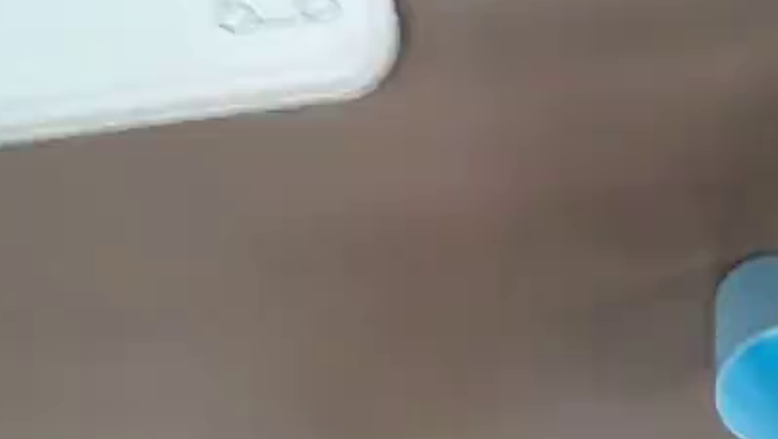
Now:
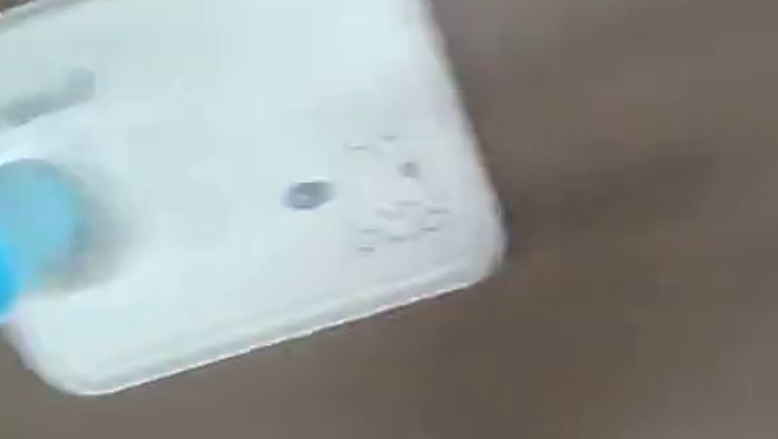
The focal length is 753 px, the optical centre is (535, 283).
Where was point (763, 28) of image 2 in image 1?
out of view
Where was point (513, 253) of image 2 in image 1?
[412, 69]
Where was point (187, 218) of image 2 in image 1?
out of view
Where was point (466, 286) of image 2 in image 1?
[351, 101]
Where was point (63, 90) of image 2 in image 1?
out of view
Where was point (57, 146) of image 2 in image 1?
out of view
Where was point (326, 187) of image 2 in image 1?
out of view
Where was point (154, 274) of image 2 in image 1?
out of view
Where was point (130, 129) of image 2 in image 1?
out of view
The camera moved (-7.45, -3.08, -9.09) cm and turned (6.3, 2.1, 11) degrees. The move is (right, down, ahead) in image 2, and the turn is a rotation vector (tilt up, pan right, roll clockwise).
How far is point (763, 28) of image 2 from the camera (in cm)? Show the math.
Same point in image 1: out of view, so can't triangulate
Depth ≈ 41.3 cm
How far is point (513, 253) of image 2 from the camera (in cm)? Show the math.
Same point in image 1: (412, 69)
Lens distortion: small
With the camera's turn undone = (412, 69) rotated by (-6.3, -2.1, -11) degrees = (357, 184)
Disparity in x = 357 − 513 = -156 px
Pixels from centre = 357 − 535 = -178 px
Depth = (focal length × move right − pixels from centre × move ahead) / disparity = (753 × (-7.45) − (-178) × (-9.09)) / (-156) = (-5609.85 − 1618.02) / (-156) = -7227.87 / (-156) = 46.3 cm
